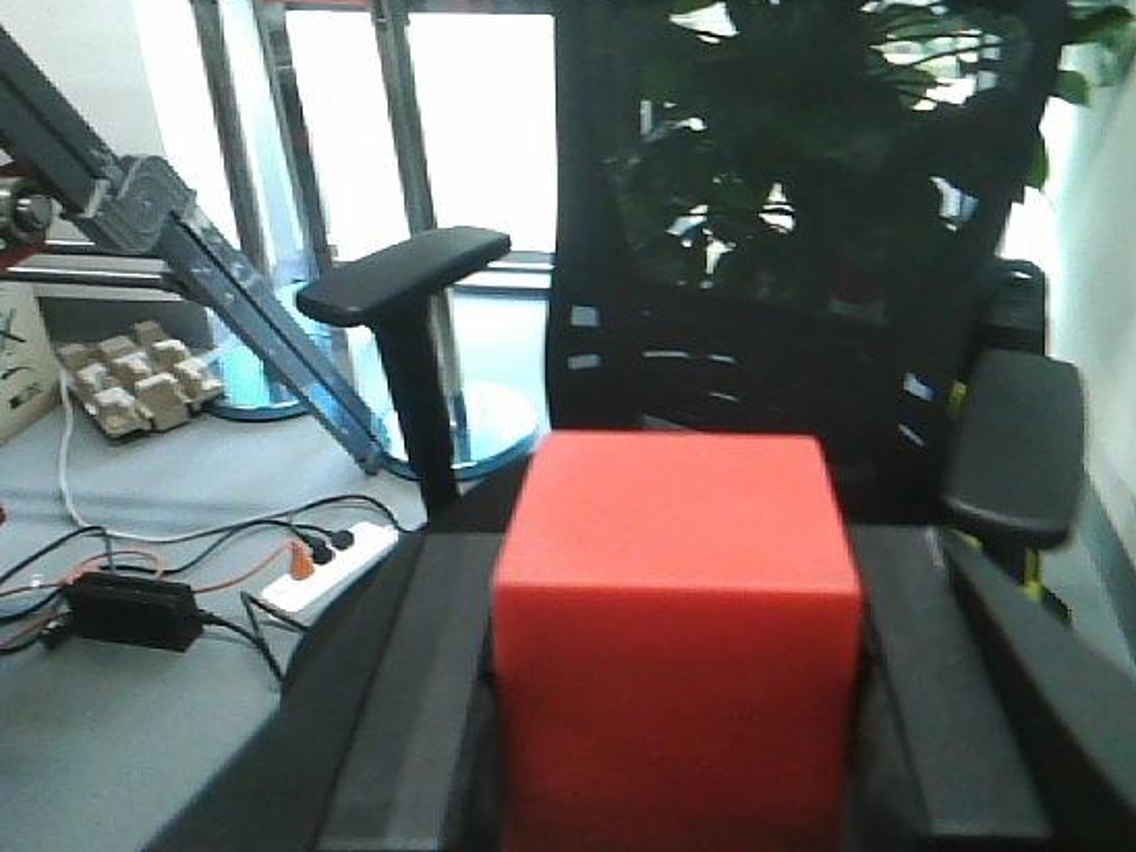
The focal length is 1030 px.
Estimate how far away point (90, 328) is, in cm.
211.2
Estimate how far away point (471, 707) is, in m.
0.077
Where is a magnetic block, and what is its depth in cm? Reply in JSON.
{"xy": [678, 591], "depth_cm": 8.1}
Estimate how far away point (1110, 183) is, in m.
1.548
